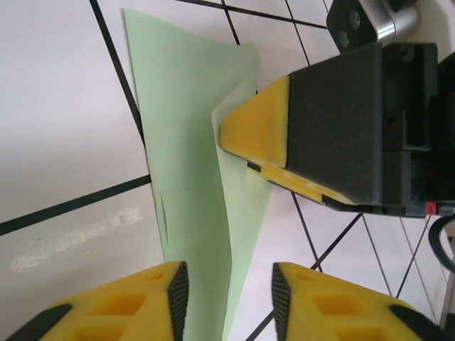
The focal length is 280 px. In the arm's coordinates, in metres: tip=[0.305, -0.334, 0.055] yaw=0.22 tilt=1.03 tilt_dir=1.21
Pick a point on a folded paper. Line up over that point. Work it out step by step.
Folded paper: at (188, 142)
Going straight down, the gripper lands at: (159, 273)
Gap right in the picture ≈ 0.010 m
Gap up in the picture ≈ 0.067 m
Picture right, in the arm's axes = (cos(yaw), sin(yaw)) = (cos(0.22), sin(0.22)) = (0.976, 0.218)
Picture up, in the arm's axes = (-sin(yaw), cos(yaw)) = (-0.218, 0.976)
Move = gap right × picture right + gap up × picture up = 0.010 × (0.976, 0.218) + 0.067 × (-0.218, 0.976) = (-0.005, 0.068) m
Goal = tip + move = (0.305, -0.334) + (-0.005, 0.068) = (0.300, -0.266) m
Length of the move = √((-0.005)² + 0.068²) = 0.068 m
Already lined up (within 0.02 m)? 0.068 ≥ 0.02, so no
